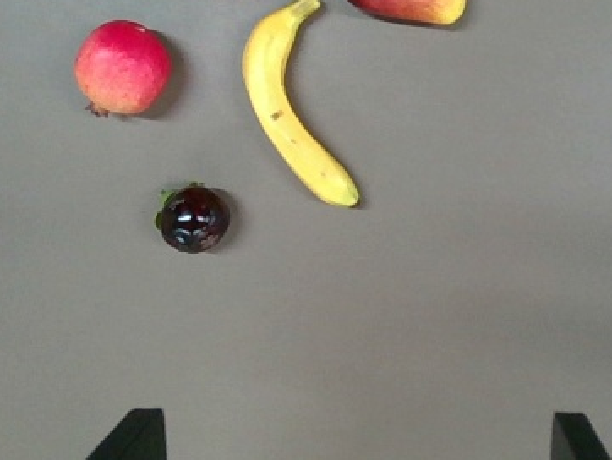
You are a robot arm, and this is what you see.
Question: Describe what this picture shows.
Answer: A yellow banana, a pinkish-red round fruit, a shiny dark round fruit with green leaves and a partly visible red-and-yellow fruit lie on a plain grey surface, with dark gripper tips at the bottom.

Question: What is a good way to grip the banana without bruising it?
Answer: Gently around the middle

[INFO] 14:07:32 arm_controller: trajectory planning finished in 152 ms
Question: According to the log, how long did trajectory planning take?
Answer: 152 ms

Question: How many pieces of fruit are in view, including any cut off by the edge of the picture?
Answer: Four

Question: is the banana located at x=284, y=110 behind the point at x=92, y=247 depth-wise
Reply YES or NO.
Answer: NO.

